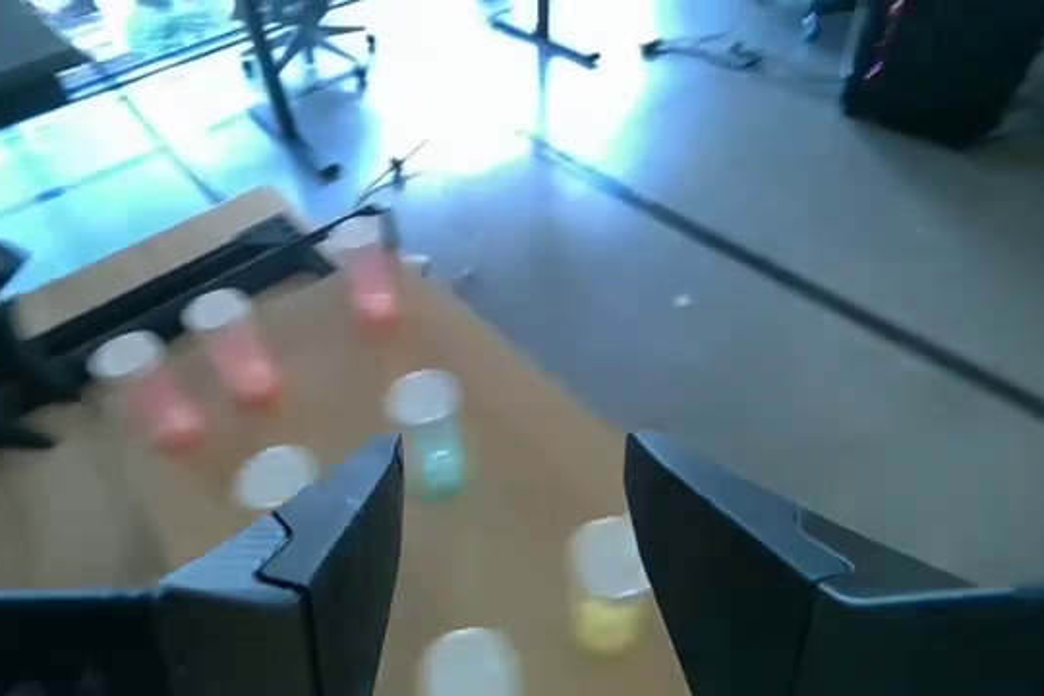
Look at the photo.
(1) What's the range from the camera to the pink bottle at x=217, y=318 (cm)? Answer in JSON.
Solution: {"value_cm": 29}
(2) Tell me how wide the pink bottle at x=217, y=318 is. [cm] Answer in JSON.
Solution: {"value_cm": 3}
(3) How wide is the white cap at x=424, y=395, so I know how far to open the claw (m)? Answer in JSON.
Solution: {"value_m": 0.03}
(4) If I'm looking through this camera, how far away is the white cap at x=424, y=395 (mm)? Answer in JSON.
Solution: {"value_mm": 247}
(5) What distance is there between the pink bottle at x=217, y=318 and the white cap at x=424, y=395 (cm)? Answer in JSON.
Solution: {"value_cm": 12}
